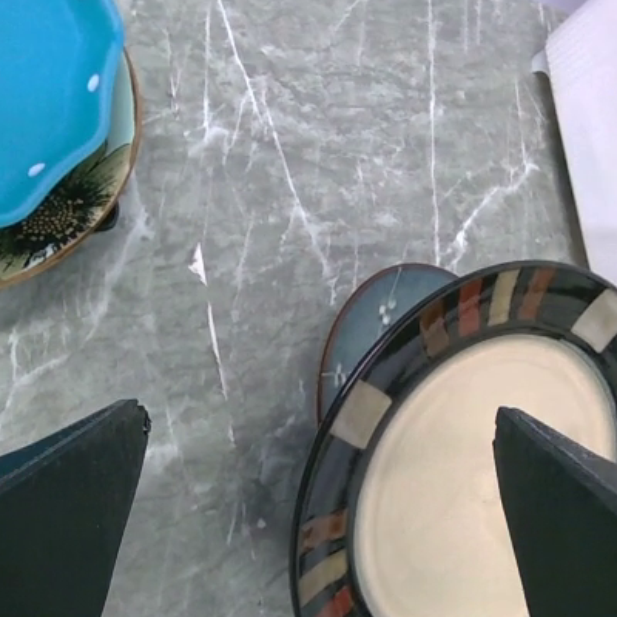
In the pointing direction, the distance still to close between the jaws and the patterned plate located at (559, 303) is 10.8 centimeters.
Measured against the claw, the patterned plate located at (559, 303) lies right.
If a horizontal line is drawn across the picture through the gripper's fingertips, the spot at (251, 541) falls below it.
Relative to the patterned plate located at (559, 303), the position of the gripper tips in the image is lower.
